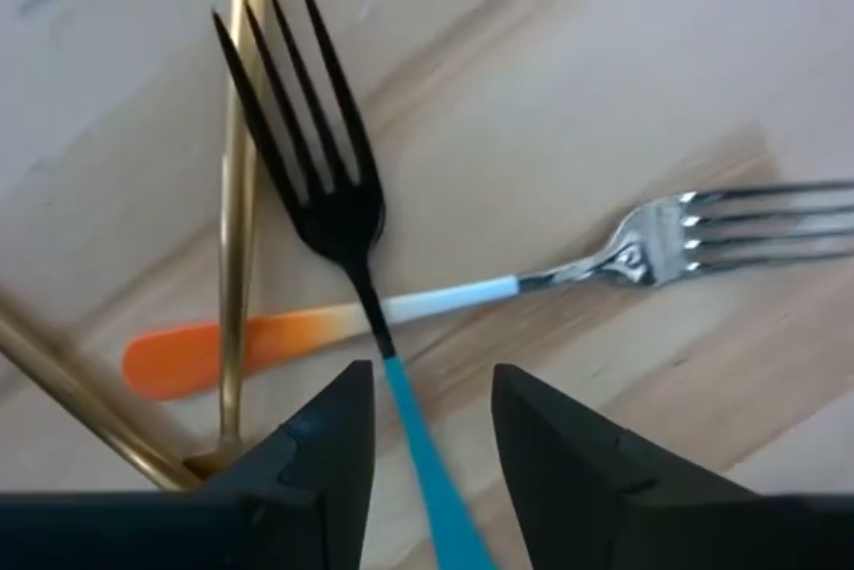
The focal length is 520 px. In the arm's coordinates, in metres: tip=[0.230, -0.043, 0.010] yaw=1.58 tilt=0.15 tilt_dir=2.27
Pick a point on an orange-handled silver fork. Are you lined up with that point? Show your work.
Orange-handled silver fork: pixel (400, 309)
Where the gripper would land: (418, 349)
Gap right in the image ≈ -0.005 m
Gap up in the image ≈ 0.011 m
Image right, in the arm's axes = (cos(yaw), sin(yaw)) = (cos(1.58), sin(1.58)) = (-0.009, 1.000)
Image up, in the arm's axes = (-sin(yaw), cos(yaw)) = (-1.000, -0.009)
Move = gap right * image right + gap up * image up = -0.005 * (-0.009, 1.000) + 0.011 * (-1.000, -0.009) = (-0.011, -0.005) m
Target = tip + move = (0.230, -0.043) + (-0.011, -0.005) = (0.219, -0.048) m
Length of the move = sqrt((-0.011)^2 + (-0.005)^2) = 0.012 m
Lined up (within 0.02 m)? 0.012 < 0.02, so yes
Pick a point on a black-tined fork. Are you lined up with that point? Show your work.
Black-tined fork: pixel (342, 219)
Where the gripper would land: (418, 349)
Gap right in the image ≈ -0.019 m
Gap up in the image ≈ 0.033 m
Image right, in the arm's axes = (cos(yaw), sin(yaw)) = (cos(1.58), sin(1.58)) = (-0.009, 1.000)
Image up, in the arm's axes = (-sin(yaw), cos(yaw)) = (-1.000, -0.009)
Move = gap right * image right + gap up * image up = -0.019 * (-0.009, 1.000) + 0.033 * (-1.000, -0.009) = (-0.033, -0.019) m
Target = tip + move = (0.230, -0.043) + (-0.033, -0.019) = (0.197, -0.062) m
Length of the move = sqrt((-0.033)^2 + (-0.019)^2) = 0.038 m
Lined up (within 0.02 m)? 0.038 >= 0.02, so no
